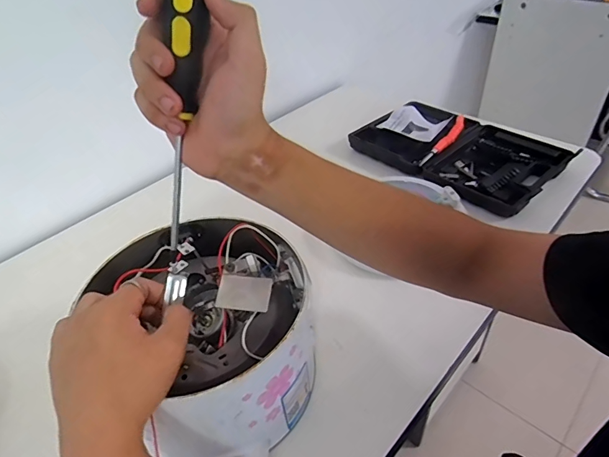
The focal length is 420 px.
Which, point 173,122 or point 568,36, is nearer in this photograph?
point 173,122

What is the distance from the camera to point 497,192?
66.6cm

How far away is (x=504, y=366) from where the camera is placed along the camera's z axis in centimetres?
114.0

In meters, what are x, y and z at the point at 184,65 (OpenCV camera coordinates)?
(-0.085, -0.116, 0.296)

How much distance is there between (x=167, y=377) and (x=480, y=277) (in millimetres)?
281

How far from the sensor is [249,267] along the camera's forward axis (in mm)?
395

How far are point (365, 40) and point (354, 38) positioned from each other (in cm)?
4.6

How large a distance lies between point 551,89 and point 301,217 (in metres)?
1.363

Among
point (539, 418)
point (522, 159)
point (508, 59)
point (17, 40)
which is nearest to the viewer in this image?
point (522, 159)

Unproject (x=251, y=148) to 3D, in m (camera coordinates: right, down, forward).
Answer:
(-0.039, -0.059, 0.307)

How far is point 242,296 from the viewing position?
0.376 metres

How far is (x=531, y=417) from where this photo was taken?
3.591ft

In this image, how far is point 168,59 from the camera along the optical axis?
0.288 meters

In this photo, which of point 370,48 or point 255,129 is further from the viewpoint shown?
point 370,48

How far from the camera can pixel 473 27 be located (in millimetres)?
1445

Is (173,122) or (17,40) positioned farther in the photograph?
(17,40)

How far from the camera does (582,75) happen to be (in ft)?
4.237

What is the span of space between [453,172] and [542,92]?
0.939 m

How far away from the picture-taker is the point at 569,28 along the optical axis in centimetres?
120.6

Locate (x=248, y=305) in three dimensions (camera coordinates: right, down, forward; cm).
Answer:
(-4.9, 6.9, 37.0)

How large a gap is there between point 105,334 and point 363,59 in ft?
4.963

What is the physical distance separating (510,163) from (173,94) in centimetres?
59.0

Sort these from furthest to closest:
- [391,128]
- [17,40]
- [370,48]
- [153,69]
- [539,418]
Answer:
[370,48] > [539,418] > [17,40] > [391,128] > [153,69]
